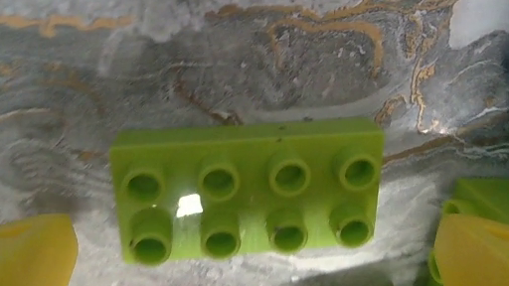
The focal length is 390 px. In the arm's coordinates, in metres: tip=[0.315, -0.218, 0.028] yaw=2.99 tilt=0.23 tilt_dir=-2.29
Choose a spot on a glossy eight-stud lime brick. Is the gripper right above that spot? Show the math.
Glossy eight-stud lime brick: pixel (250, 190)
Where the gripper would land: (253, 231)
Error right in the picture: about -0.001 m
Error up in the picture: about 0.011 m
Picture right, in the arm's axes = (cos(yaw), sin(yaw)) = (cos(2.99), sin(2.99)) = (-0.989, 0.151)
Picture up, in the arm's axes = (-sin(yaw), cos(yaw)) = (-0.151, -0.989)
Move = error right * picture right + error up * picture up = -0.001 * (-0.989, 0.151) + 0.011 * (-0.151, -0.989) = (-0.001, -0.011) m
Target = tip + move = (0.315, -0.218) + (-0.001, -0.011) = (0.314, -0.229) m
Distance to move = sqrt((-0.001)^2 + (-0.011)^2) = 0.011 m
Lined up (within 0.02 m)? 0.011 < 0.02, so yes
